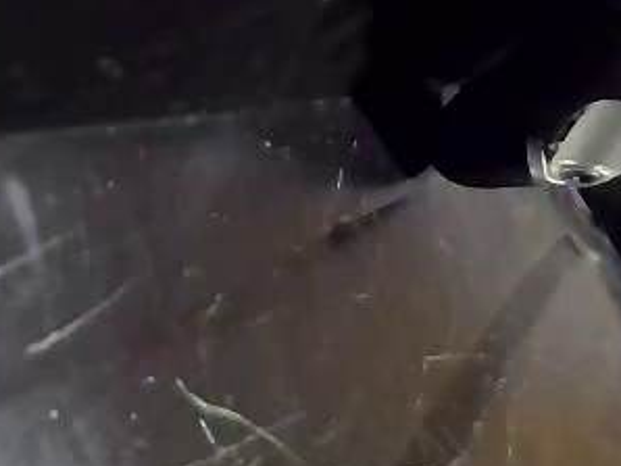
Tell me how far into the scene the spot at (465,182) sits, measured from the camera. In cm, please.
Around 10.2 cm.
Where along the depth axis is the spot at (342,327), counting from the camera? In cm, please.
About 9.7 cm from the camera.
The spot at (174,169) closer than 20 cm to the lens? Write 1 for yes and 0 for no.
1
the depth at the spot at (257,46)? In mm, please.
That's 82 mm.
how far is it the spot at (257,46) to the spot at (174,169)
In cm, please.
About 2.0 cm.
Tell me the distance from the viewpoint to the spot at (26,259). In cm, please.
6.9 cm, roughly.
